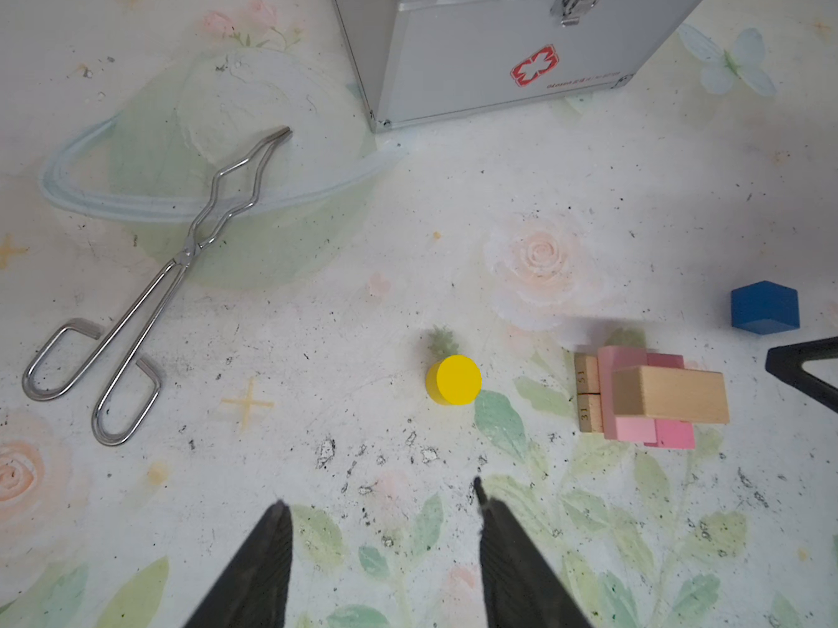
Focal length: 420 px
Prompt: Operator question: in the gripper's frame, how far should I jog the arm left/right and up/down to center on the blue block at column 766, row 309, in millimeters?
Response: The in-plane displacement from the gripper axis to the blue block at column 766, row 309 amounts to 295 mm to the right and 69 mm down.

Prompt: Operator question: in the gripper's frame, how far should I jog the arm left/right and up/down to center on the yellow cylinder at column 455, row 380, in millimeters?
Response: The alignment correction needed for the yellow cylinder at column 455, row 380 in gripper coordinates is 45 mm to the right and 82 mm down.

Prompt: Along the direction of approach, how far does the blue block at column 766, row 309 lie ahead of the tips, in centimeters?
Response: Around 21.8 cm forward.

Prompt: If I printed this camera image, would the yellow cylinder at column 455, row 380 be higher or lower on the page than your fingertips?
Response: The yellow cylinder at column 455, row 380 is higher in the camera image.

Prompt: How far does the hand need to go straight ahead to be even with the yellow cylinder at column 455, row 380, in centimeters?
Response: 15.6 cm.

